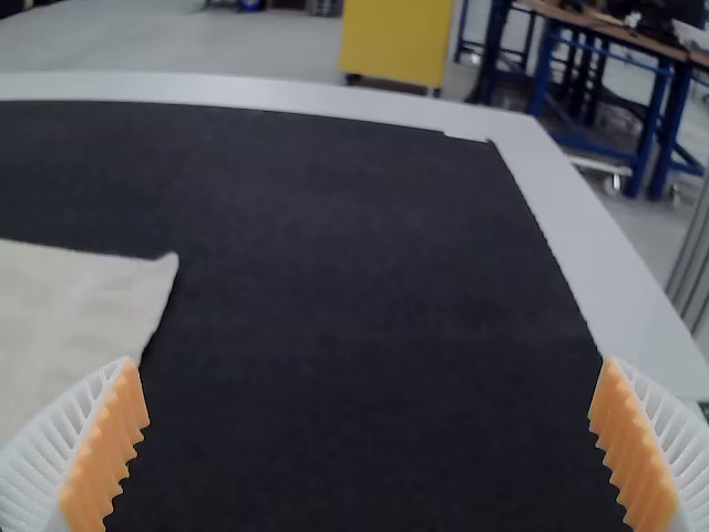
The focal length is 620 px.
Of the spot at pixel (565, 368) and the spot at pixel (50, 175), which one is farther from the camera? -> Checking the spot at pixel (50, 175) against the spot at pixel (565, 368), the farther from the camera turns out to be the spot at pixel (50, 175).
Is it the case that the spot at pixel (443, 504) is closer to the camera than the spot at pixel (382, 51)? -> Yes
The spot at pixel (58, 339) or the spot at pixel (188, 483), farther from camera? -> In terms of distance to the camera, between the spot at pixel (58, 339) and the spot at pixel (188, 483) the larger belongs to the spot at pixel (58, 339).
depth of the spot at pixel (82, 227) -> The depth of the spot at pixel (82, 227) is 51.6 cm.
What's the 3D distance the spot at pixel (58, 339) to the spot at pixel (382, 51)? -> The distance from the spot at pixel (58, 339) to the spot at pixel (382, 51) is 392.8 cm.
Kindly provide the distance between the spot at pixel (82, 227) and the spot at pixel (565, 368). -> The actual distance between the spot at pixel (82, 227) and the spot at pixel (565, 368) is close to 43.9 cm.
